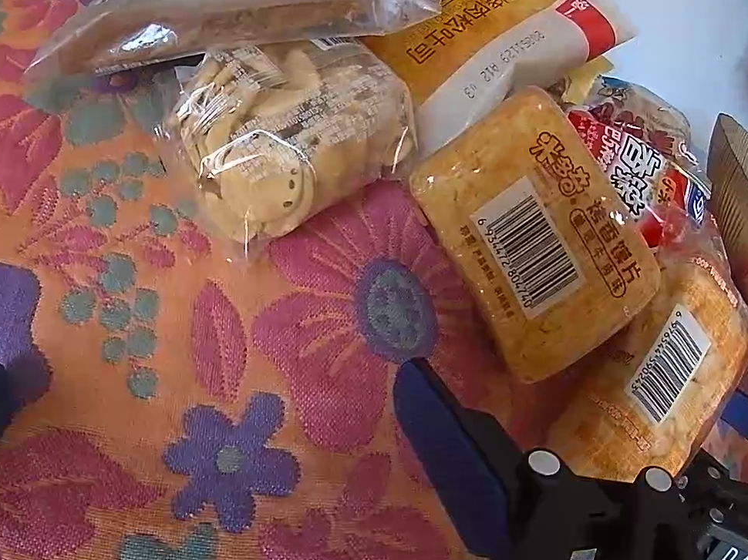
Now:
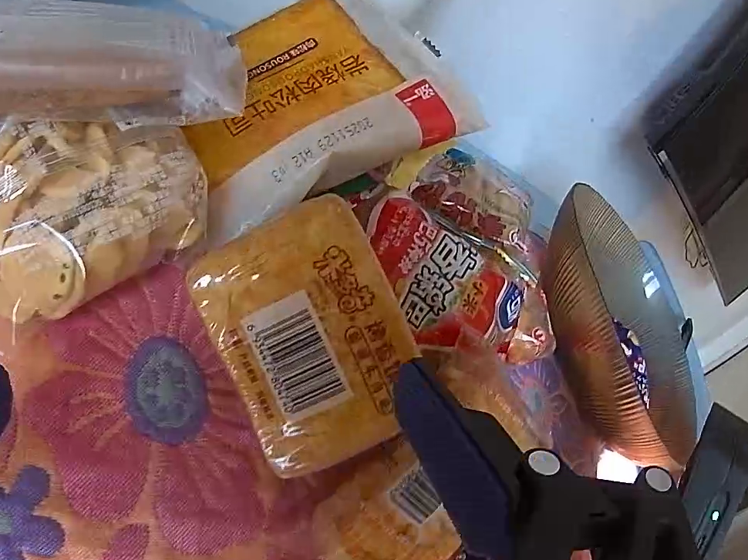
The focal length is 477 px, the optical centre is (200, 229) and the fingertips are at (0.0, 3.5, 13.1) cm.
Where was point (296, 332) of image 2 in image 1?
[525, 221]
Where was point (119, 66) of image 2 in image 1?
out of view
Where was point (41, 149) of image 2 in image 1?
[249, 70]
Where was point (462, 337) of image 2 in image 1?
[664, 233]
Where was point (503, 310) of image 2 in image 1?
[691, 210]
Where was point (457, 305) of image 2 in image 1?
[654, 201]
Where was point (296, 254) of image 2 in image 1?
[511, 144]
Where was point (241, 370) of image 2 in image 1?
[477, 267]
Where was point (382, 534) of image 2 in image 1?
[626, 437]
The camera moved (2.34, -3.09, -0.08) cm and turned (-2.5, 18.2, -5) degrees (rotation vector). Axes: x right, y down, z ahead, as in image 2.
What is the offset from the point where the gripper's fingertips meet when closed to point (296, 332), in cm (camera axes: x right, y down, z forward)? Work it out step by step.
In image 1: (525, 221)
Lens distortion: large, but it mostly cancels out here
Corrected for the turn = (525, 221) rotated by (2.5, -18.2, 5) degrees = (338, 221)
Shift in y = 221 - 332 = -111 px
Pixels from centre = 221 - 229 = -8 px
Depth = (focal length * move down - pixels from centre * move ahead) / shift = (477 * (-3.09) - (-8) * (-0.08)) / (-111) = (-1473.93 - 0.64) / (-111) = -1474.57 / (-111) = 13.3 cm
Right of the camera ≈ 2.7 cm
Down from the camera ≈ 3.0 cm
Offset = (right, down, depth) - fingertips = (2.7, 3.0, 13.3) - (0.0, 3.5, 13.1) = (2.7, -0.5, 0.2) cm
Between the fingers? maybe
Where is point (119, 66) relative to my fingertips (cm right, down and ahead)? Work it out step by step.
In image 1: out of view, so can't triangulate
Estimated depth ≈ 12.7 cm
Right of the camera ≈ -2.3 cm
Down from the camera ≈ -4.6 cm
Offset = (right, down, depth) - fingertips = (-2.3, -4.6, 12.7) - (0.0, 3.5, 13.1) = (-2.3, -8.1, -0.4) cm
Between the fingers? no
